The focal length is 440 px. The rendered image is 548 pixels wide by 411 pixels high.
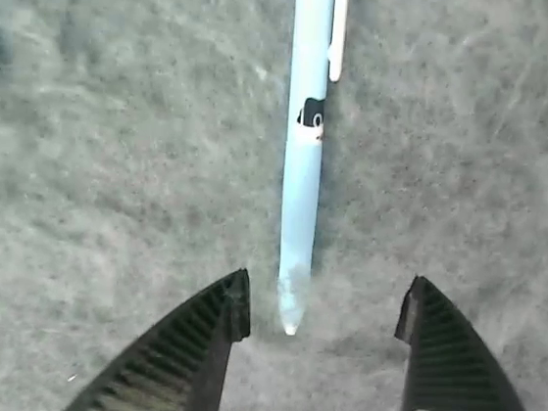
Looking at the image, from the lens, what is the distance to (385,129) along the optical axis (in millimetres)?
143

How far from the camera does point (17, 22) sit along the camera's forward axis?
13.7 centimetres

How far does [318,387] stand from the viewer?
169 mm

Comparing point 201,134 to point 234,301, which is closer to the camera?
point 234,301

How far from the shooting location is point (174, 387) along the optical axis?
0.286 ft

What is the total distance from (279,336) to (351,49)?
10.3 centimetres

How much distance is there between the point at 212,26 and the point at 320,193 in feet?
0.20

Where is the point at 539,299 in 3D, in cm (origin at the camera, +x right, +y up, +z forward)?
(9.7, -3.4, 15.8)

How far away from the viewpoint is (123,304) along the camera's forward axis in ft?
0.53

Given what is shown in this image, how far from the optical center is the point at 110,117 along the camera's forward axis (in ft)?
0.47

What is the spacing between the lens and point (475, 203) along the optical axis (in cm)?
14.9

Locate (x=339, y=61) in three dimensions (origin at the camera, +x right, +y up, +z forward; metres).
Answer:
(0.020, 0.044, 0.136)

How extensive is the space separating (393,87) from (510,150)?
0.04m

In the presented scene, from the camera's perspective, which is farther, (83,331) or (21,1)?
(83,331)

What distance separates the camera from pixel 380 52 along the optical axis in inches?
5.38

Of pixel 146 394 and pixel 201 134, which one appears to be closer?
pixel 146 394

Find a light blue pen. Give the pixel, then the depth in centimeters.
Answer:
(304, 177), 14.3 centimeters

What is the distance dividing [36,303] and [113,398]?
97 mm
